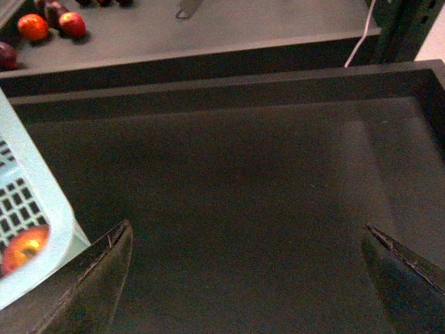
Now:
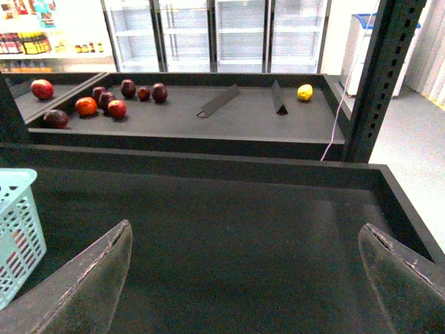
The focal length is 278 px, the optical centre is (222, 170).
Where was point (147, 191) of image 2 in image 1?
[133, 141]
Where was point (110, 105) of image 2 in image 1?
[62, 21]
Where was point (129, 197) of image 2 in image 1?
[113, 152]
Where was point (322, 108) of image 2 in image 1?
out of view
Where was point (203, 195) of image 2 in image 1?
[201, 135]
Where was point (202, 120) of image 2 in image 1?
[184, 23]
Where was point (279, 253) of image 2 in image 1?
[304, 204]
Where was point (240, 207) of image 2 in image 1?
[249, 145]
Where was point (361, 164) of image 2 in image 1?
[404, 64]
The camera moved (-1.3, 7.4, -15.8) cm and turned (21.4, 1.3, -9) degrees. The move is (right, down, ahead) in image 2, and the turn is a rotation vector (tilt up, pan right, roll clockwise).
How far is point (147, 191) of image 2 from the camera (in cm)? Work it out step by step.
Match in image 1: (133, 141)
Lens distortion: small
Without the rotation = (133, 141) rotated by (-21.4, -1.3, 9) degrees = (121, 232)
Shift in y = 232 − 191 = 41 px
Pixels from centre = 232 − 170 = 62 px
Depth = (focal length × move down − pixels from centre × move ahead) ÷ shift = (278 × 7.4 − 62 × (-15.8)) ÷ 41 = (2057.2 − (-979.6)) ÷ 41 = 3036.8 ÷ 41 = 74.1 cm
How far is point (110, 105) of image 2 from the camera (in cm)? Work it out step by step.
Match in image 1: (62, 21)
Lens distortion: small
Without the rotation = (62, 21) rotated by (-21.4, -1.3, 9) degrees = (89, 116)
Shift in x = 89 − 110 = -21 px
Pixels from centre = 89 − 222 = -133 px
Depth = (focal length × move right − pixels from centre × move ahead) ÷ shift = (278 × (-1.3) − (-133) × (-15.8)) ÷ (-21) = (-361.4 − 2101.4) ÷ (-21) = -2462.8 ÷ (-21) = 117.3 cm
